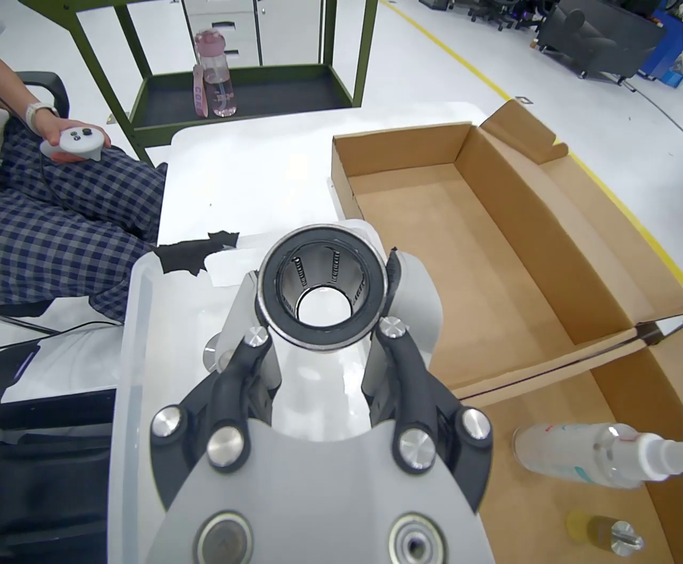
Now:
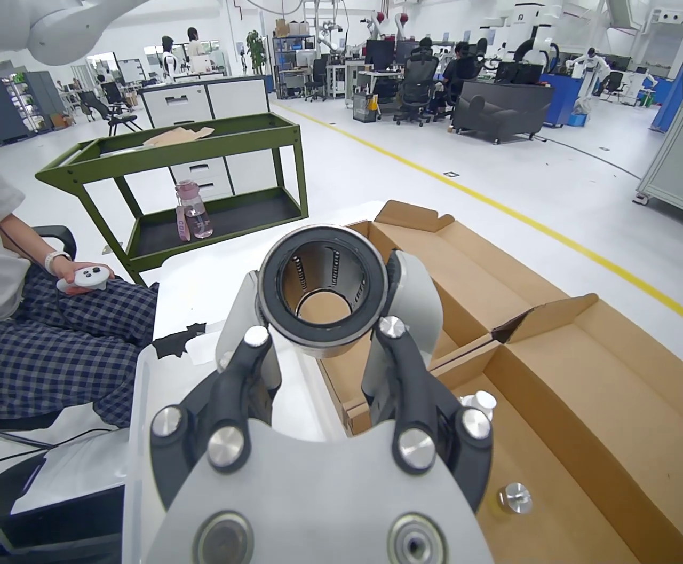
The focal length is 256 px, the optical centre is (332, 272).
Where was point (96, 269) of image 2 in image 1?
[87, 131]
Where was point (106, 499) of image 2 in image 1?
[104, 397]
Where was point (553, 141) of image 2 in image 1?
[642, 94]
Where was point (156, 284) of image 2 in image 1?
[164, 165]
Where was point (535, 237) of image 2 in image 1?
hidden
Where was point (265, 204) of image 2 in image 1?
[305, 85]
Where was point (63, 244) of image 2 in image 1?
[52, 97]
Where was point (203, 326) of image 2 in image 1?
[233, 237]
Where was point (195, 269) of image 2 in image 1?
[216, 151]
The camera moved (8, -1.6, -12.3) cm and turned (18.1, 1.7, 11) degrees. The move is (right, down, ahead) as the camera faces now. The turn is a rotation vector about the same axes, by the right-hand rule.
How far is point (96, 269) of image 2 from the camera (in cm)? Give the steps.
In image 1: (87, 131)
Lens distortion: too large to triangulate
Depth ≈ 57.0 cm
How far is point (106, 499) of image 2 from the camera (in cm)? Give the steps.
In image 1: (104, 397)
Lens distortion: too large to triangulate
Depth ≈ 45.2 cm
